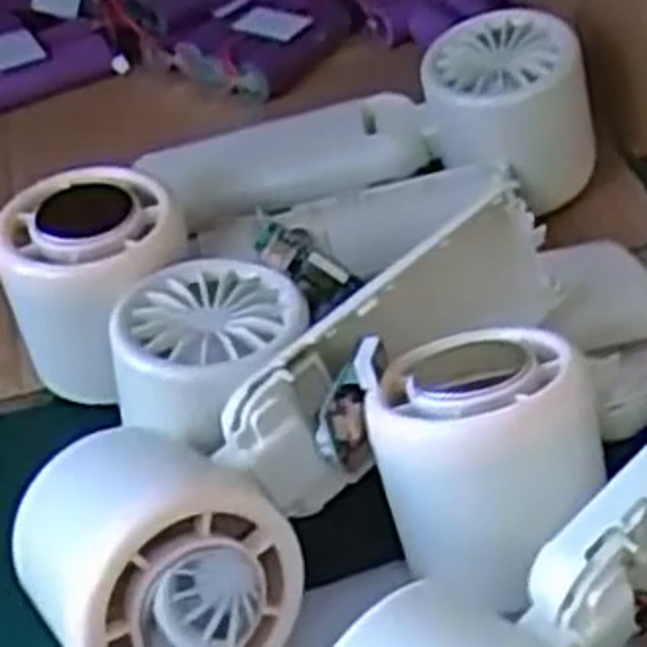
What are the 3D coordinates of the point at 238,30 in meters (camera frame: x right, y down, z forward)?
(-0.038, -0.130, 0.520)

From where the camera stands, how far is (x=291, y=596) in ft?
0.941

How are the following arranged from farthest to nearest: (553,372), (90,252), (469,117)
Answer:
(469,117)
(90,252)
(553,372)

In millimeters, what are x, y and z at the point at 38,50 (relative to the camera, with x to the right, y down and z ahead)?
(-120, -116, 502)

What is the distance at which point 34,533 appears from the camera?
29.9 cm

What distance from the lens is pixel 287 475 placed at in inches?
11.81

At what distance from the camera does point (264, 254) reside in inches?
13.52

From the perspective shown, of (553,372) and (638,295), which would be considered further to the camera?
(638,295)

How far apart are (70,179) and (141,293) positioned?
5.9 centimetres

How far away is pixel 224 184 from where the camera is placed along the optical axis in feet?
1.385

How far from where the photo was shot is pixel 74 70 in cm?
51.2

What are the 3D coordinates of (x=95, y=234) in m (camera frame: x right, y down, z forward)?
(-0.065, -0.026, 0.342)

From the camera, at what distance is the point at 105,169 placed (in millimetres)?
369

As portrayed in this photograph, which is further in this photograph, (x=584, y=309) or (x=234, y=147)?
(x=234, y=147)

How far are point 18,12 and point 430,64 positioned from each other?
247 mm

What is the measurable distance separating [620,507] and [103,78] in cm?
33.5

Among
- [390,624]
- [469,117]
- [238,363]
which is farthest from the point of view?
[469,117]

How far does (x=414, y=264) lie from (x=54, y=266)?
105 mm

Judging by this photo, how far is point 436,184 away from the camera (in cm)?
40.1

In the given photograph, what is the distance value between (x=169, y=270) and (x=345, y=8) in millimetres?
226

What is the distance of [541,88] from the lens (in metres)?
0.384

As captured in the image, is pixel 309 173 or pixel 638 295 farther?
pixel 309 173

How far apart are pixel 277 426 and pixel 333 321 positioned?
3.2 cm
